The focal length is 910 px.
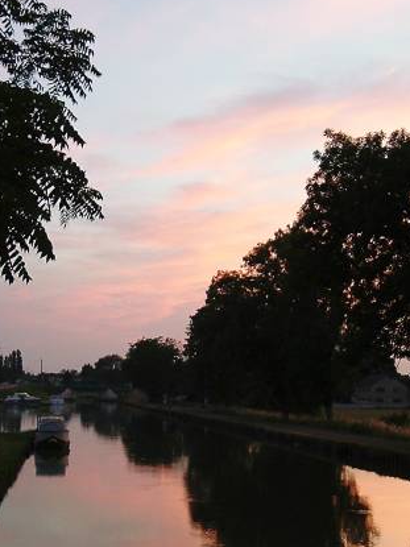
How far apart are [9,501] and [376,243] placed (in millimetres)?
17814

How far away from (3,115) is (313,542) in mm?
14726

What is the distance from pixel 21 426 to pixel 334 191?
41.0 metres

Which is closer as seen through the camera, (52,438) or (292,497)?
(292,497)

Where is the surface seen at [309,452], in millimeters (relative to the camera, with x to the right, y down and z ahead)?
(5081, 8748, 43849)

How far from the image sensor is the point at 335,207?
1402 inches

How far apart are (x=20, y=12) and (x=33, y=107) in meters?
2.17

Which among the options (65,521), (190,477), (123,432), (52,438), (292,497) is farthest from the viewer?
(123,432)

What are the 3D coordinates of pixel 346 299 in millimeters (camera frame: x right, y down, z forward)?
(5975, 1117, 38286)

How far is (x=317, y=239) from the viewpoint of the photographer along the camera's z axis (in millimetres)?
36694

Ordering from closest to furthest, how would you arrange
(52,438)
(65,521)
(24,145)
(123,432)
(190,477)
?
(24,145), (65,521), (190,477), (52,438), (123,432)

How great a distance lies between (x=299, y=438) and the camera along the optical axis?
49031 millimetres

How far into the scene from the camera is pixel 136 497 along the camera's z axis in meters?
26.8

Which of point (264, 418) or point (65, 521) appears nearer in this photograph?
point (65, 521)

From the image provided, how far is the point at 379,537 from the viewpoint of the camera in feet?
64.4

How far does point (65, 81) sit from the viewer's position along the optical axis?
27.4ft

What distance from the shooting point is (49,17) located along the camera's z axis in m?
8.67

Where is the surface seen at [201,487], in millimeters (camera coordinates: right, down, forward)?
(-131, 6975, 29402)

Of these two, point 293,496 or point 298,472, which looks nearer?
point 293,496

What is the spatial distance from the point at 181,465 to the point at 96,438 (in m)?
22.0

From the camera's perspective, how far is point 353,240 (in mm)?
36083

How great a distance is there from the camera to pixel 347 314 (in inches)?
1499

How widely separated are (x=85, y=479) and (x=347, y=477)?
943cm
